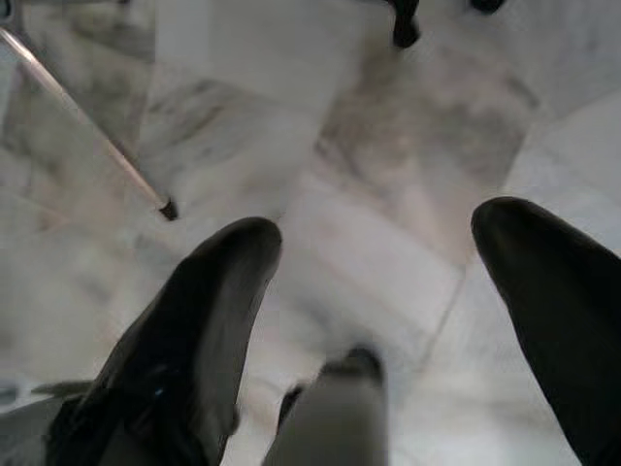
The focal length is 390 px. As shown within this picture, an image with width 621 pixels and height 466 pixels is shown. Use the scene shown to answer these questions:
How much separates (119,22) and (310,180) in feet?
1.792

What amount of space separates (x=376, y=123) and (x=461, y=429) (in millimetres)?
506

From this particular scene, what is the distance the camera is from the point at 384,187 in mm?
642

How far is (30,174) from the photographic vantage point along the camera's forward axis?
81.8 cm

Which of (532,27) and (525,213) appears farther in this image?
(532,27)

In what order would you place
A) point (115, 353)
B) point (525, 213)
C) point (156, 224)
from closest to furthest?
point (115, 353) → point (525, 213) → point (156, 224)

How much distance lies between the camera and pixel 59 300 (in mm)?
791

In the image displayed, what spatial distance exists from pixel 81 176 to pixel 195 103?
284 mm

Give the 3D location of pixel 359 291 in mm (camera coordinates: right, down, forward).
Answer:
(80, 103, 640)

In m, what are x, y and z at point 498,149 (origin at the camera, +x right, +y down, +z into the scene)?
(0.296, -0.124, 0.613)

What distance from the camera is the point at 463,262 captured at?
2.022 ft

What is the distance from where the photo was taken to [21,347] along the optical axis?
2.654 ft

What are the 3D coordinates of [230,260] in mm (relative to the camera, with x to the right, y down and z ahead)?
(-15, 6, 74)

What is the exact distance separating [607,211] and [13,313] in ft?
3.661

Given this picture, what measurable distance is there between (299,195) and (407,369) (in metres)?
0.333

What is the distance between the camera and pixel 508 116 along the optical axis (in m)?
0.612

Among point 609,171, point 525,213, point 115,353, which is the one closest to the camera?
point 115,353

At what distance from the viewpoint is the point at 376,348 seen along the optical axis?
631 mm

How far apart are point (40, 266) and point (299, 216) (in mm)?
567

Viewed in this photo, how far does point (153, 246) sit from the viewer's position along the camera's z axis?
0.721 meters

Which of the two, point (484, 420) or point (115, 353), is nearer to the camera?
point (115, 353)

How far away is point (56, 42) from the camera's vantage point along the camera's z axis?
829 millimetres

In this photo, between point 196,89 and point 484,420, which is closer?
point 484,420
